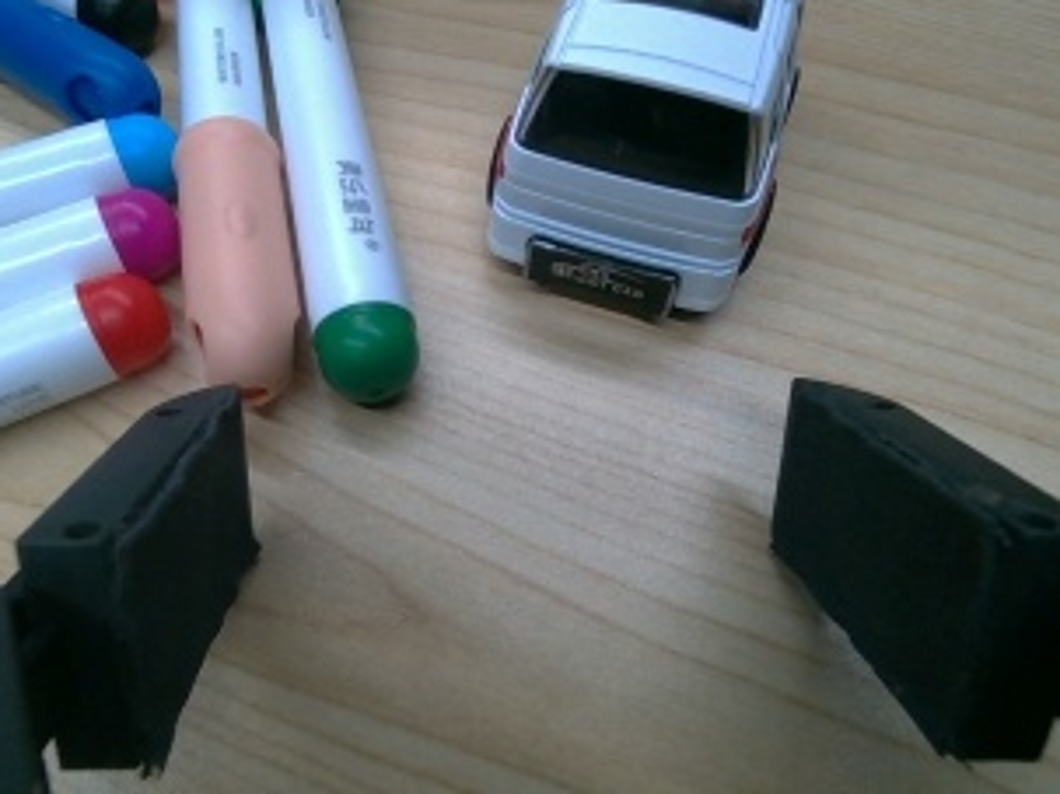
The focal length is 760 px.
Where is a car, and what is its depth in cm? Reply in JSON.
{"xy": [641, 138], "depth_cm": 10.8}
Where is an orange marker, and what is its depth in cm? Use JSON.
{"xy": [243, 313], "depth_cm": 10.5}
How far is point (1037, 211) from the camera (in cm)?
13.5
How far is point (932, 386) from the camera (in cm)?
11.8
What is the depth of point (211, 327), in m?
0.105
